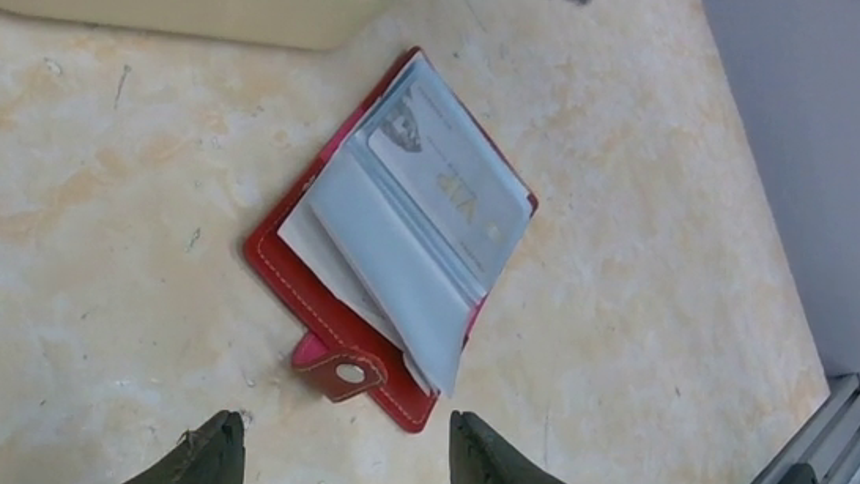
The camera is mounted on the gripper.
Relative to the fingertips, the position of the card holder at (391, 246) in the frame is higher.
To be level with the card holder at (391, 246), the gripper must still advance 12.6 centimeters.
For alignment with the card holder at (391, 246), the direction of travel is right.
